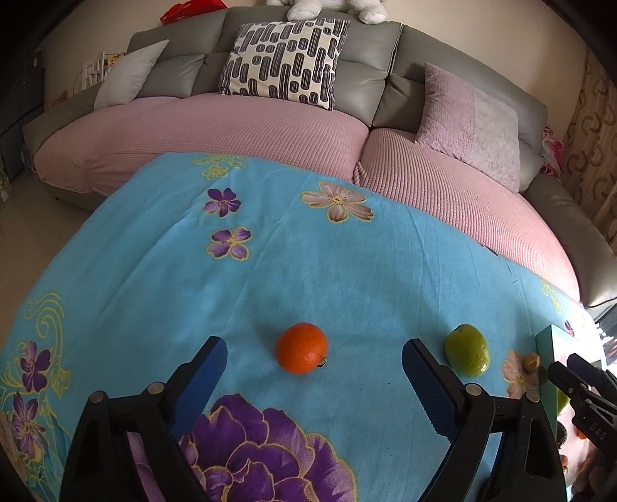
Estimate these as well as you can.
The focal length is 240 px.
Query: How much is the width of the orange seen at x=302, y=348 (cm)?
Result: 3.6 centimetres.
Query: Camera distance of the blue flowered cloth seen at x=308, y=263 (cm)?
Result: 21.4 centimetres.
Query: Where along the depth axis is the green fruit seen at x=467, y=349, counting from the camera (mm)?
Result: 160 millimetres.
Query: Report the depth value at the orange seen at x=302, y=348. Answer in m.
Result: 0.142 metres.
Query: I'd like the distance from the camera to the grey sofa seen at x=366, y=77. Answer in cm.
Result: 62.4 centimetres.
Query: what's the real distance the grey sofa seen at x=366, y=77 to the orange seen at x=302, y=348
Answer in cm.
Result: 91.3 centimetres.
